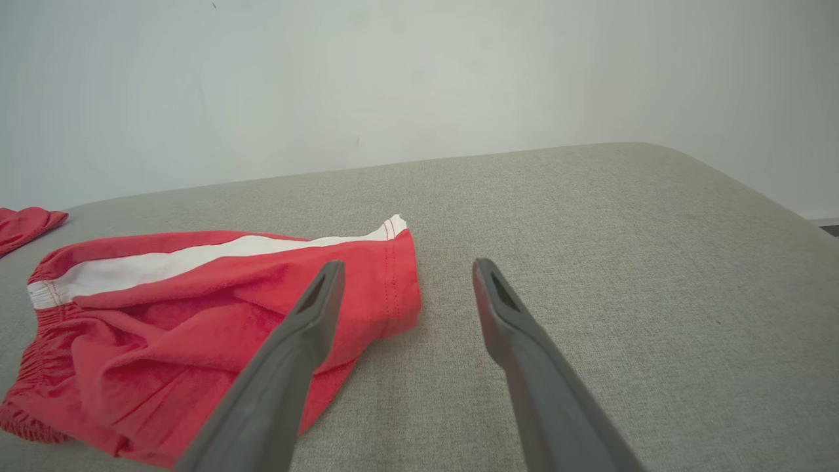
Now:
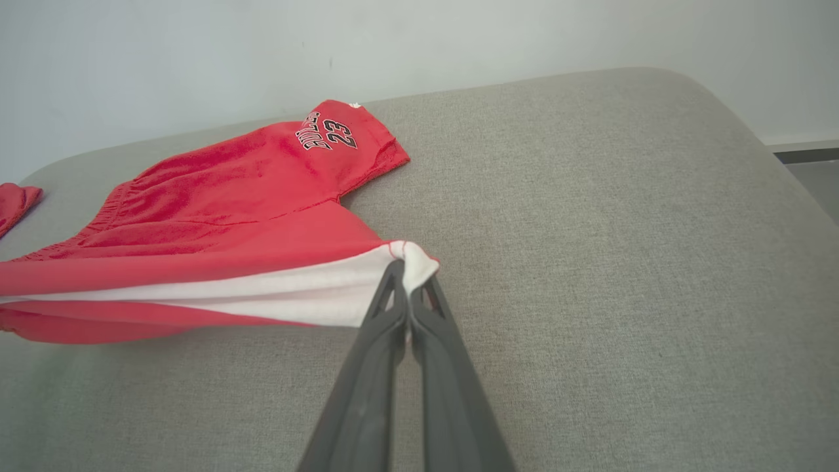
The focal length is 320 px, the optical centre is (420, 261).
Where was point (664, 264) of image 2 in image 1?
[694, 253]
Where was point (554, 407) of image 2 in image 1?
[624, 373]
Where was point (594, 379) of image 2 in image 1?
[659, 345]
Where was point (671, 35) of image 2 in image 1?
[644, 126]
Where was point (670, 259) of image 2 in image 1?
[698, 249]
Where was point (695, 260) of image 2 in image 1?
[722, 250]
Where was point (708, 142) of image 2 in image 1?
[700, 179]
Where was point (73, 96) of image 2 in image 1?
[116, 151]
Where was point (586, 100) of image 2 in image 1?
[586, 156]
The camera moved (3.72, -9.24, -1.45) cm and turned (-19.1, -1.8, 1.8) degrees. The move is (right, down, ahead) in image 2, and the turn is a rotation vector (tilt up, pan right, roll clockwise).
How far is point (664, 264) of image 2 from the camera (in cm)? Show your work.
Match in image 1: (694, 253)
Lens distortion: small
Corrected for the turn = (694, 253) rotated by (19.1, 1.8, -1.8) degrees = (731, 129)
Shift in y = 129 - 264 = -135 px
Pixels from centre = 129 - 261 = -132 px
Depth = (focal length * move down - pixels from centre * move ahead) / shift = (320 * (-9.24) - (-132) * (-1.45)) / (-135) = (-2956.8 - 191.4) / (-135) = -3148.2 / (-135) = 23.3 cm
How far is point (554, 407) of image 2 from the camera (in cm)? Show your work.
Match in image 1: (624, 373)
Lens distortion: small
Corrected for the turn = (624, 373) rotated by (19.1, 1.8, -1.8) degrees = (629, 257)
Shift in y = 257 - 407 = -150 px
Pixels from centre = 257 - 261 = -4 px
Depth = (focal length * move down - pixels from centre * move ahead) / shift = (320 * (-9.24) - (-4) * (-1.45)) / (-150) = (-2956.8 - 5.8) / (-150) = -2962.6 / (-150) = 19.8 cm
